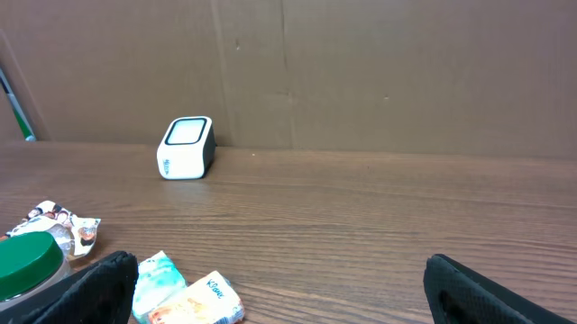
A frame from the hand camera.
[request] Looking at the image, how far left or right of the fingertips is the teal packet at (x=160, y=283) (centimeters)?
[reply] I'd say 12.6 centimeters left.
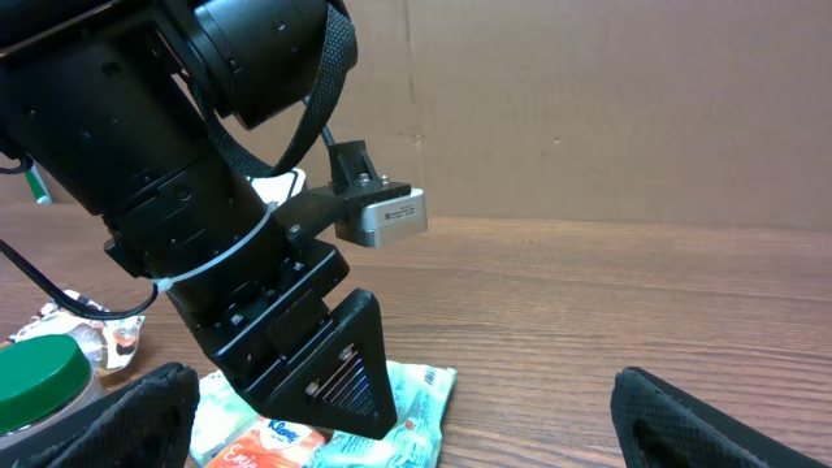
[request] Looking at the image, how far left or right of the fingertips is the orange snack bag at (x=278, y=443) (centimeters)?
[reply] I'd say 8.6 centimeters left.
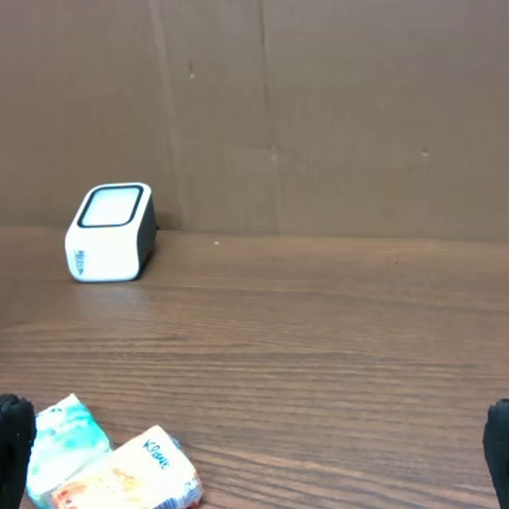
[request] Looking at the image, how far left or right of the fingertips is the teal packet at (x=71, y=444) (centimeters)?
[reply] I'd say 12.6 centimeters left.
